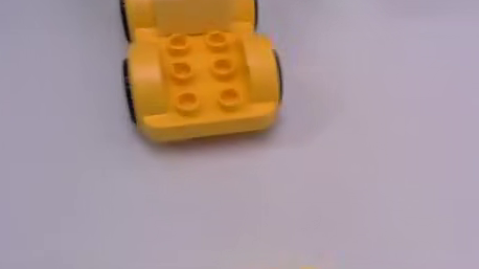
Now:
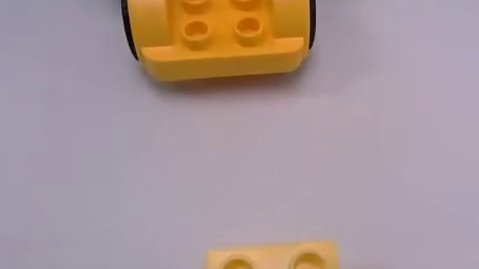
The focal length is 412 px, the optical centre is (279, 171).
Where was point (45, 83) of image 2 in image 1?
[48, 144]
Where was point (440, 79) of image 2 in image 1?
[383, 128]
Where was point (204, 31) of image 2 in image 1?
[193, 101]
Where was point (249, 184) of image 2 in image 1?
[236, 225]
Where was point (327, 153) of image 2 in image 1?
[298, 195]
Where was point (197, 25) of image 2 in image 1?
[186, 96]
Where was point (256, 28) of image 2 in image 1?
[236, 97]
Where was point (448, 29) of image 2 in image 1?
[386, 86]
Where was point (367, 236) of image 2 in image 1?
[335, 261]
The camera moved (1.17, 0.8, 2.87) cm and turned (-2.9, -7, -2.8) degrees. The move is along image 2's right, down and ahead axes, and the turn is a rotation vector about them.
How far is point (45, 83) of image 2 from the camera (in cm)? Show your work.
In image 1: (48, 144)
Lens distortion: small
With the camera's turn undone = (48, 144) rotated by (2.9, 7, 2.8) degrees = (111, 116)
Shift in x = 111 − 45 = 66 px
Pixels from centre = 111 − 279 = -168 px
Depth = (focal length × move right − pixels from centre × move ahead) ÷ shift = (412 × 1.17 − (-168) × 2.87) ÷ 66 = (482.04 − (-482.16)) ÷ 66 = 964.2 ÷ 66 = 14.6 cm
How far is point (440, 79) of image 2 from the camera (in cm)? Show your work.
In image 1: (383, 128)
Lens distortion: small
With the camera's turn undone = (383, 128) rotated by (2.9, 7, 2.8) degrees = (442, 111)
Shift in y = 111 − 79 = 32 px
Pixels from centre = 111 − 171 = -60 px
Depth = (focal length × move down − pixels from centre × move ahead) ÷ shift = (412 × 0.8 − (-60) × 2.87) ÷ 32 = (329.6 − (-172.2)) ÷ 32 = 501.8 ÷ 32 = 15.7 cm
